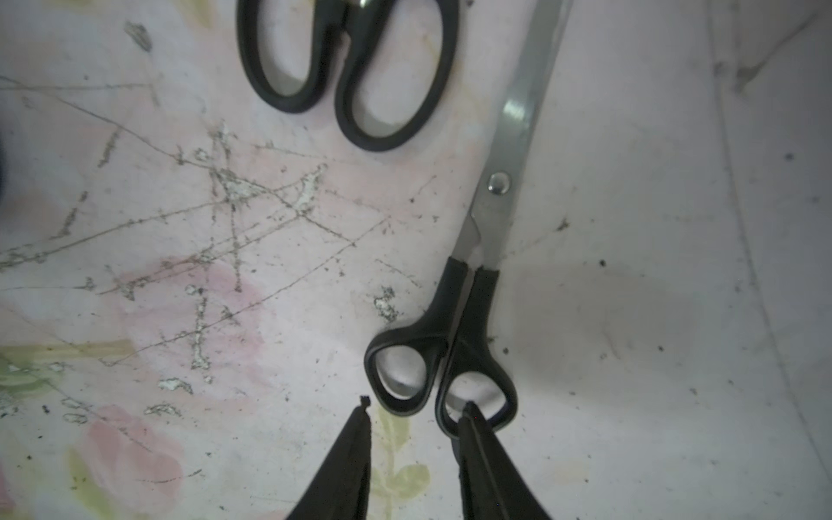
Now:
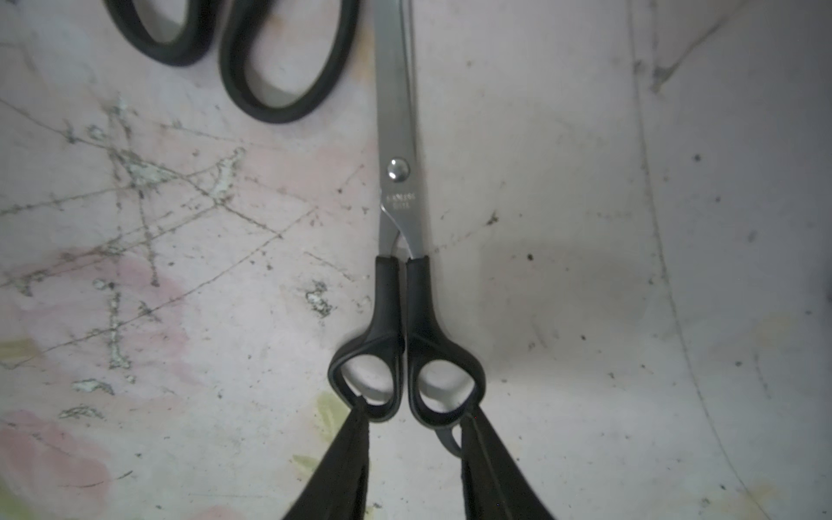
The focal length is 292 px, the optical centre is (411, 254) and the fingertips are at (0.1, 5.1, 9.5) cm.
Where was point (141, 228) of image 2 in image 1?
[231, 238]
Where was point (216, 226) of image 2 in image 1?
[296, 236]
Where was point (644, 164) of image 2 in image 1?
[727, 165]
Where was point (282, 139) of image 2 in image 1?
[361, 154]
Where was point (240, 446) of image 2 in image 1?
[302, 450]
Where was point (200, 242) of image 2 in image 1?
[281, 251]
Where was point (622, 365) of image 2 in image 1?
[701, 381]
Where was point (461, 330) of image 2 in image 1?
[521, 339]
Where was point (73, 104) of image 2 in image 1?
[185, 131]
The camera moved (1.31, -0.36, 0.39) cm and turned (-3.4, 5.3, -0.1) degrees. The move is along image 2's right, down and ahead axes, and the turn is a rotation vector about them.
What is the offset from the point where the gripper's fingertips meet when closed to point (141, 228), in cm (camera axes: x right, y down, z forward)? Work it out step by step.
In image 1: (231, 238)
Lens distortion: small
Corrected for the turn = (231, 238) rotated by (3.4, -5.3, 0.1) degrees = (190, 219)
Shift in x = 190 - 141 = 49 px
Pixels from centre = 190 - 411 = -221 px
Depth = (focal length × move right - pixels from centre × move ahead) / shift = (292 × 1.31 - (-221) × 0.39) / 49 = (382.52 - (-86.19)) / 49 = 468.71 / 49 = 9.6 cm
Right of the camera = (x - centre x) × depth / focal length = (141 - 411) × 9.6 / 292 = -8.9 cm
Down from the camera = (y - centre y) × depth / focal length = (228 - 254) × 9.6 / 292 = -0.9 cm
From the fingertips = (right, down, depth) - fingertips = (-8.9, -0.9, 9.6) - (0.1, 5.1, 9.5) = (-9.0, -6.0, 0.1) cm
If I closed now, would that point be between the fingertips? no
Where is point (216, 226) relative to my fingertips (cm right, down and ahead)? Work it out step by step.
In image 1: (296, 236)
Lens distortion: small
Corrected for the turn = (296, 236) rotated by (3.4, -5.3, 0.1) degrees = (263, 217)
Shift in x = 263 - 216 = 47 px
Pixels from centre = 263 - 411 = -148 px
Depth = (focal length × move right - pixels from centre × move ahead) / shift = (292 × 1.31 - (-148) × 0.39) / 47 = (382.52 - (-57.72)) / 47 = 440.24 / 47 = 9.4 cm
Right of the camera = (x - centre x) × depth / focal length = (216 - 411) × 9.4 / 292 = -6.3 cm
Down from the camera = (y - centre y) × depth / focal length = (226 - 254) × 9.4 / 292 = -0.9 cm
From the fingertips = (right, down, depth) - fingertips = (-6.3, -0.9, 9.4) - (0.1, 5.1, 9.5) = (-6.4, -6.0, -0.1) cm
If I closed now, would that point be between the fingertips? no
